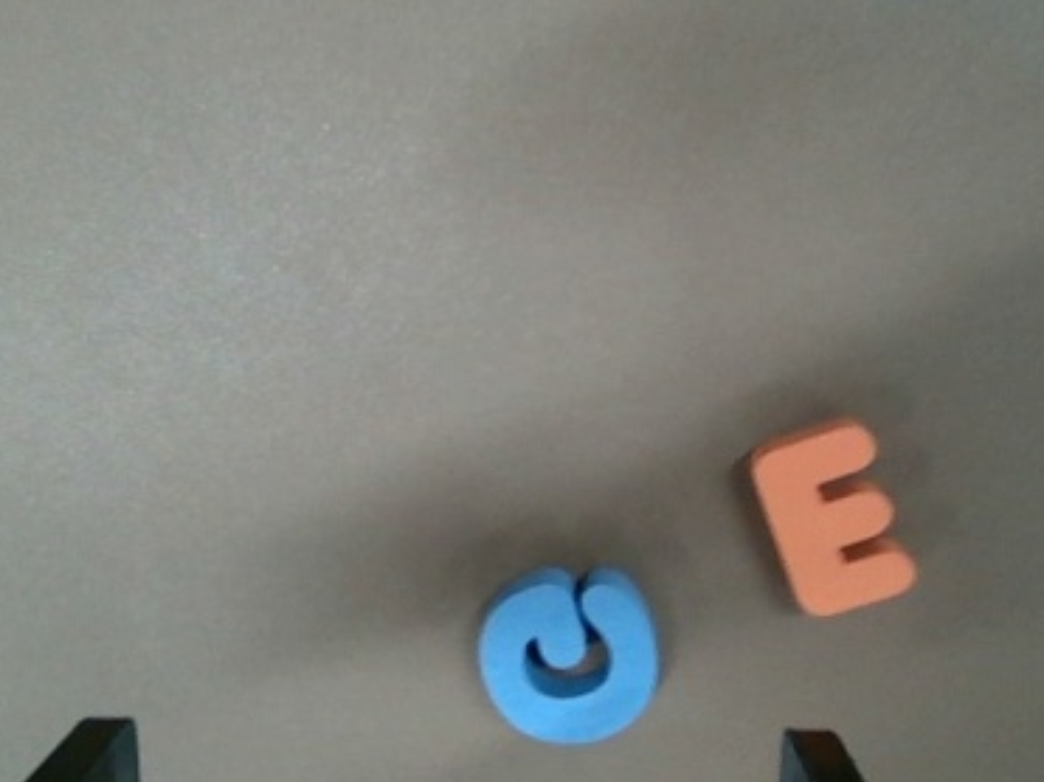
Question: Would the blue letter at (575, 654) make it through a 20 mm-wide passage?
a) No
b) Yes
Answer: a

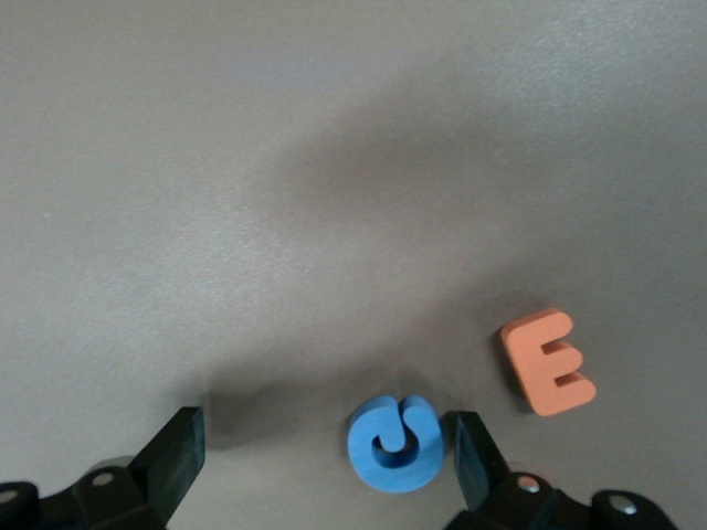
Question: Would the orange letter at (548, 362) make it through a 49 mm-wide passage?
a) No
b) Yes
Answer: b

